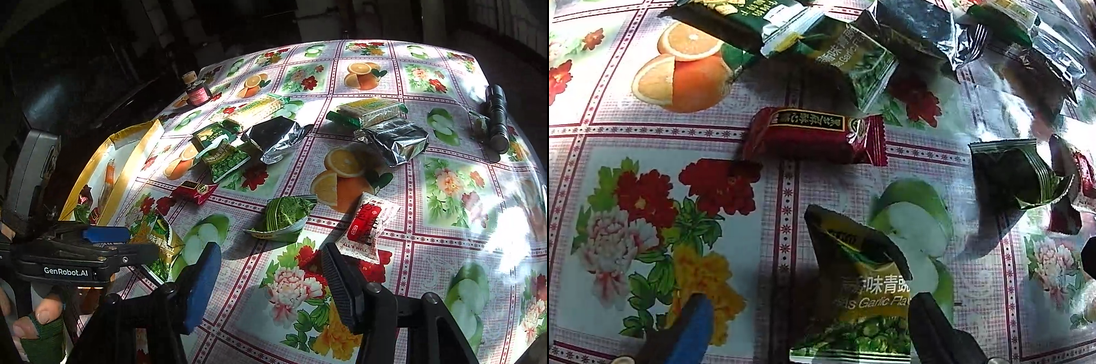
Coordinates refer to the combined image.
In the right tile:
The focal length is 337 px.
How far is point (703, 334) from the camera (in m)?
0.10
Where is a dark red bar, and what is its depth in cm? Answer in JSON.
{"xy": [813, 128], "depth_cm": 15.8}
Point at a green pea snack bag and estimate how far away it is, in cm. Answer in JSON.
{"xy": [854, 301], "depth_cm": 11.9}
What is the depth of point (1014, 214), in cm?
17.7
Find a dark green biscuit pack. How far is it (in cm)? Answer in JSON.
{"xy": [738, 11], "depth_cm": 19.6}
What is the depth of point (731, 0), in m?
0.20
